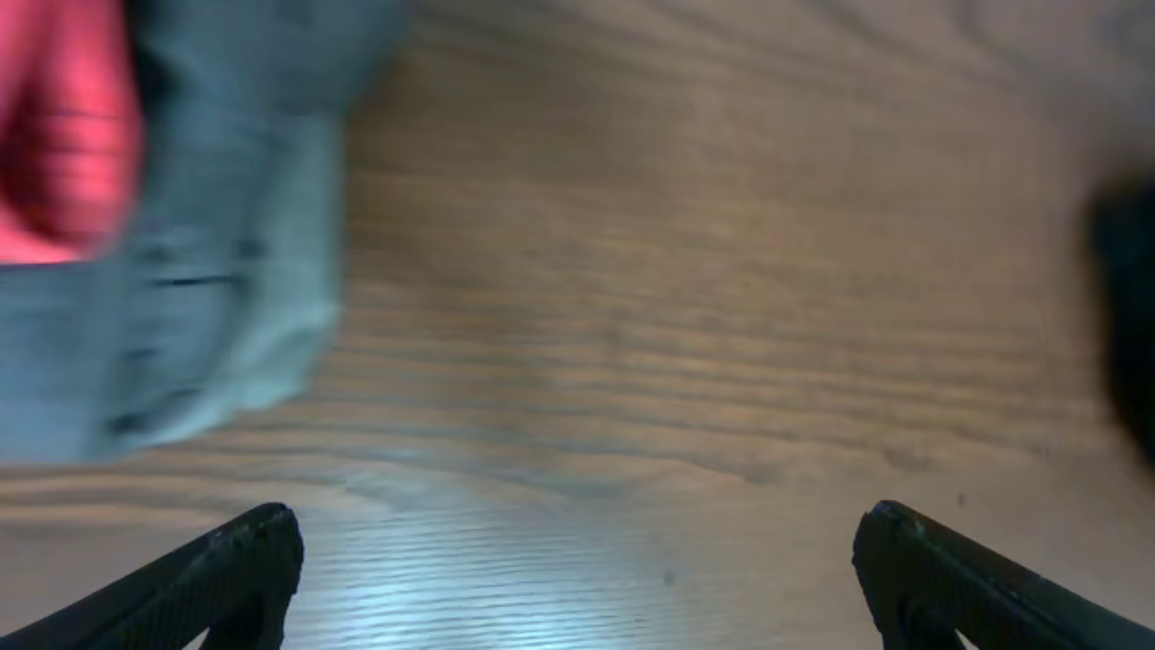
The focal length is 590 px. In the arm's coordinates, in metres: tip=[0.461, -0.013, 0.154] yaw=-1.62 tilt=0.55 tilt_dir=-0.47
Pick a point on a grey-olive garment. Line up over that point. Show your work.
Grey-olive garment: at (163, 334)
Spot straight below the gripper: (486, 417)
Offset right in the image: about -0.109 m
Offset up in the image: about 0.033 m
Image right, in the arm's axes = (cos(yaw), sin(yaw)) = (cos(-1.62), sin(-1.62)) = (-0.049, -0.999)
Image up, in the arm's axes = (-sin(yaw), cos(yaw)) = (0.999, -0.049)
Move = offset right * image right + offset up * image up = -0.109 * (-0.049, -0.999) + 0.033 * (0.999, -0.049) = (0.038, 0.107) m
New position = tip + move = (0.461, -0.013) + (0.038, 0.107) = (0.499, 0.094) m
Length of the move = sqrt(0.038^2 + 0.107^2) = 0.114 m
Lined up before the move (within 0.02 m)? 0.114 >= 0.02, so no
